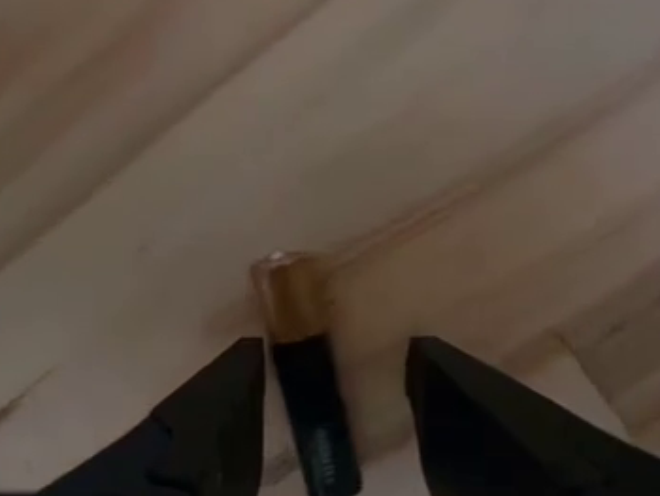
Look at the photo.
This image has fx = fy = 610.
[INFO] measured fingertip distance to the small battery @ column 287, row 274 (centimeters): 2
